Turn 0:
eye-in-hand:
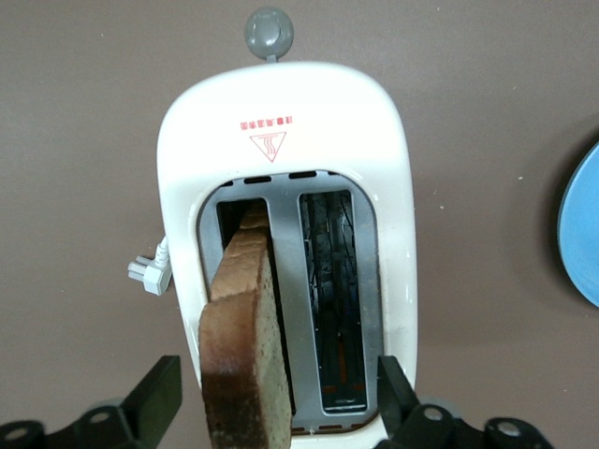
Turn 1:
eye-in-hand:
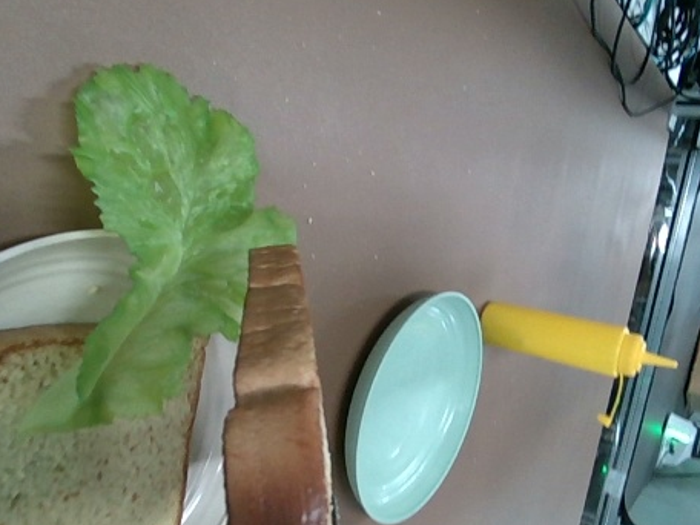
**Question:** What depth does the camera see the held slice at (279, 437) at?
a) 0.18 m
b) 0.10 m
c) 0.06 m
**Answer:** b) 0.10 m

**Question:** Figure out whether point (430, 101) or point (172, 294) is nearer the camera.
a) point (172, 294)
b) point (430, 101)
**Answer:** a) point (172, 294)

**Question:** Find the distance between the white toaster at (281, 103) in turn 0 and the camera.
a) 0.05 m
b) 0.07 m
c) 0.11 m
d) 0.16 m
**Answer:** d) 0.16 m

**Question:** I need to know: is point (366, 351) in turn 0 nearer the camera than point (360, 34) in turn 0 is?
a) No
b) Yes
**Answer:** b) Yes

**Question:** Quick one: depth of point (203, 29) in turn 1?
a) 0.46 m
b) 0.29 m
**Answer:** b) 0.29 m

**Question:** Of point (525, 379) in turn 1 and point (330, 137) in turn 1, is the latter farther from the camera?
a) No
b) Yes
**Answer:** a) No

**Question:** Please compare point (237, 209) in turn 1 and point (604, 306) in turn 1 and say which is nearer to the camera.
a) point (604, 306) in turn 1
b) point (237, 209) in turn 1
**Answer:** b) point (237, 209) in turn 1

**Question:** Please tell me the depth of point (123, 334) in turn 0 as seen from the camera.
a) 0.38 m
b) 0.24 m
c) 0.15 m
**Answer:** a) 0.38 m

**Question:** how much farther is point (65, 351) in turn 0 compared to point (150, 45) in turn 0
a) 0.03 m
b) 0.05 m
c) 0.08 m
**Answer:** c) 0.08 m

